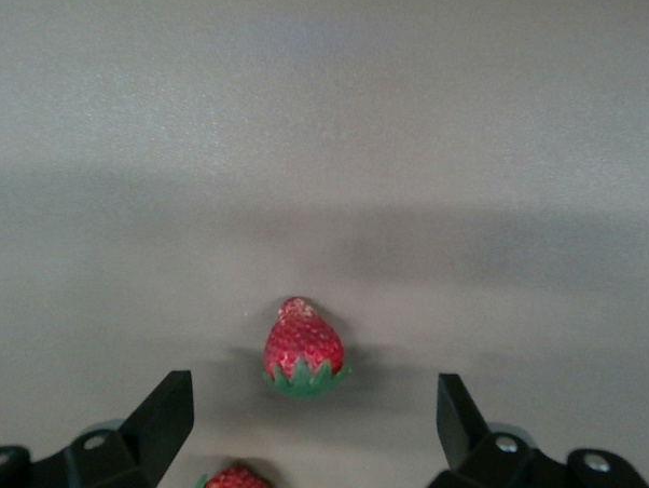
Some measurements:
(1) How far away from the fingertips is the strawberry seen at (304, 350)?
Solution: Around 23 millimeters.
